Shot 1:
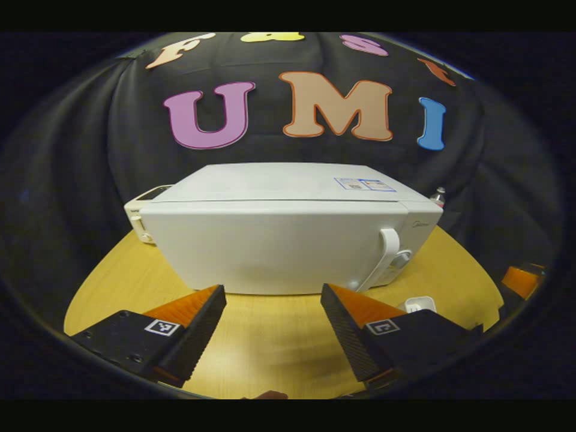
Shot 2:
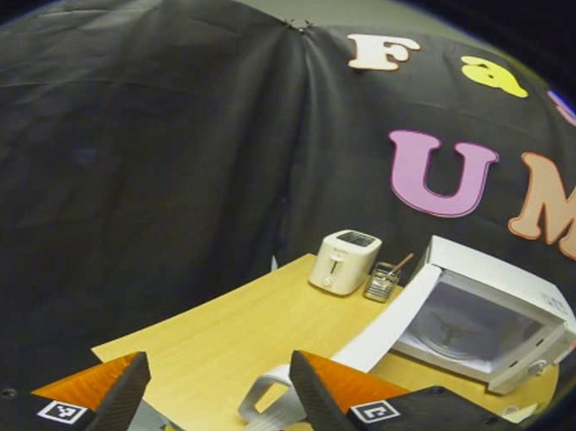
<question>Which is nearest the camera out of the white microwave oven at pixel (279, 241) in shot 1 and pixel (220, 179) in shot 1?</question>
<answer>the white microwave oven at pixel (279, 241) in shot 1</answer>
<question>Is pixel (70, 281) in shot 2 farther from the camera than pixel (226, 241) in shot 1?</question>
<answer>yes</answer>
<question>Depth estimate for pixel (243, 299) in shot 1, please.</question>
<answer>323 mm</answer>
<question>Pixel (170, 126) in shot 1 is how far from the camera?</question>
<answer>467 mm</answer>
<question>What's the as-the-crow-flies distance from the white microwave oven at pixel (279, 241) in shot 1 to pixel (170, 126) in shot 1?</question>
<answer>565 mm</answer>
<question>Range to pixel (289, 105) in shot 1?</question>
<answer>450 mm</answer>
